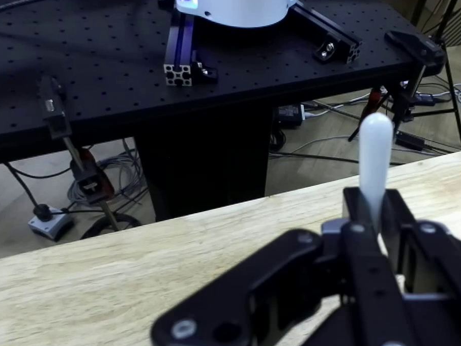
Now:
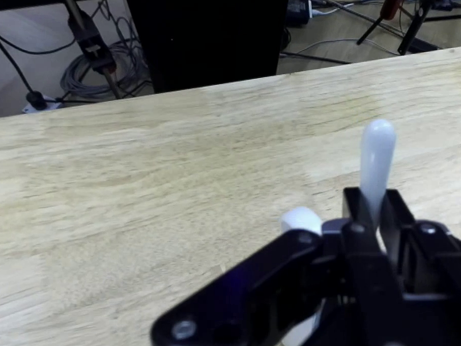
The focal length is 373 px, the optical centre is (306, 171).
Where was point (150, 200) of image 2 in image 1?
[130, 335]
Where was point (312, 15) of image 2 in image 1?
[305, 117]
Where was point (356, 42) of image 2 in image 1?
[347, 139]
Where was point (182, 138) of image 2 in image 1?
[165, 267]
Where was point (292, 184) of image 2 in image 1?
hidden
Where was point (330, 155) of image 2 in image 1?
hidden
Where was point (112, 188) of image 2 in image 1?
[94, 324]
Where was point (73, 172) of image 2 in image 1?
[58, 310]
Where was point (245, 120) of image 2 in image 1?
[225, 245]
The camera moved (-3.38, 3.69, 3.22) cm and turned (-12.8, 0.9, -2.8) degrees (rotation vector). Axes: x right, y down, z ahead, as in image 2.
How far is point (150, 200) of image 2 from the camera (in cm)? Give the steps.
In image 1: (130, 335)
Lens distortion: small
With the camera's turn undone = (130, 335) rotated by (12.8, -0.9, 2.8) degrees = (129, 236)
Disparity in y = 236 − 200 = 36 px
Pixels from centre = 236 − 171 = 65 px
Depth = (focal length × move down − pixels from centre × move ahead) ÷ disparity = (373 × 3.69 − 65 × 3.22) ÷ 36 = (1376.37 − 209.3) ÷ 36 = 1167.07 ÷ 36 = 32.4 cm
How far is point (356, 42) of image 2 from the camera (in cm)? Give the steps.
In image 1: (347, 139)
Lens distortion: small
With the camera's turn undone = (347, 139) rotated by (12.8, -0.9, 2.8) degrees = (346, 54)
Disparity in y = 54 − 42 = 12 px
Pixels from centre = 54 − 171 = -117 px
Depth = (focal length × move down − pixels from centre × move ahead) ÷ disparity = (373 × 3.69 − (-117) × 3.22) ÷ 12 = (1376.37 − (-376.74)) ÷ 12 = 1753.11 ÷ 12 = 146.1 cm
